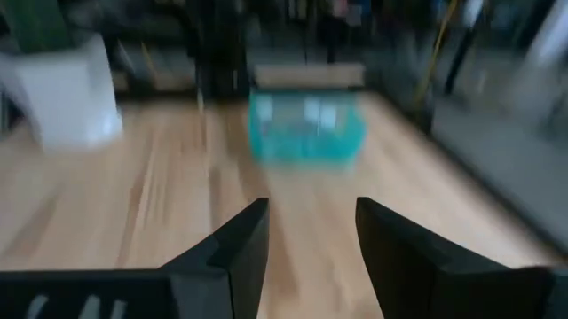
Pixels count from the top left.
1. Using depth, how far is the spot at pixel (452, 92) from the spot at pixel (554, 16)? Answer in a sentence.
Measured in 3D, the distance from the spot at pixel (452, 92) to the spot at pixel (554, 16) is 2272 mm.
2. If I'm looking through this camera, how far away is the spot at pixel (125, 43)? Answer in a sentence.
The camera sees the spot at pixel (125, 43) at a depth of 828 mm.
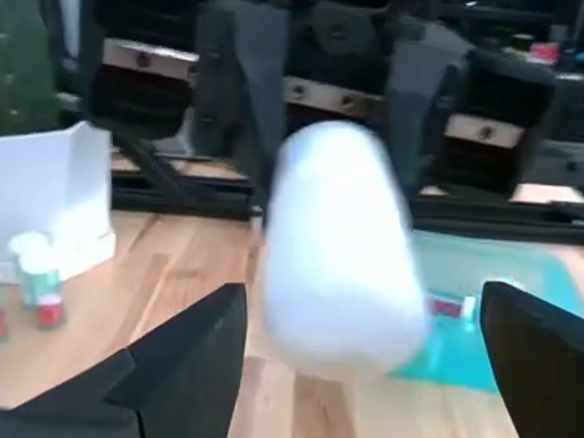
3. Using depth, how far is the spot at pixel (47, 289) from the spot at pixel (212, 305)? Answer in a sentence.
Measured in 3D, the distance from the spot at pixel (47, 289) to the spot at pixel (212, 305) is 337 mm.
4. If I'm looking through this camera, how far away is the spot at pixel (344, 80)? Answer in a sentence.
The camera sees the spot at pixel (344, 80) at a depth of 192 mm.
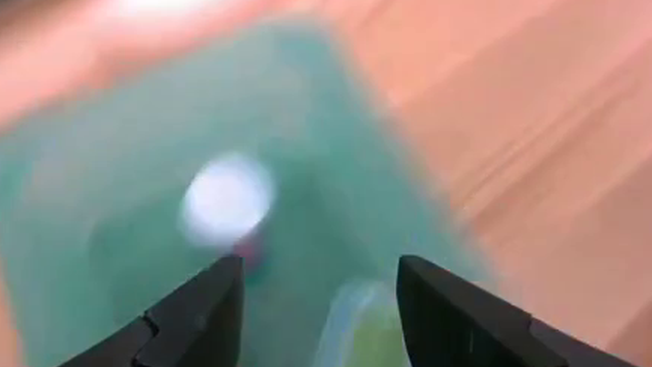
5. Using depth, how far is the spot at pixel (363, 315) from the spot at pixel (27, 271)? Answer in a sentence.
Measured in 3D, the distance from the spot at pixel (363, 315) to the spot at pixel (27, 271) is 151 mm.
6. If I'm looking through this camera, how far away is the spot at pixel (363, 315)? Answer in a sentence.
The camera sees the spot at pixel (363, 315) at a depth of 212 mm.
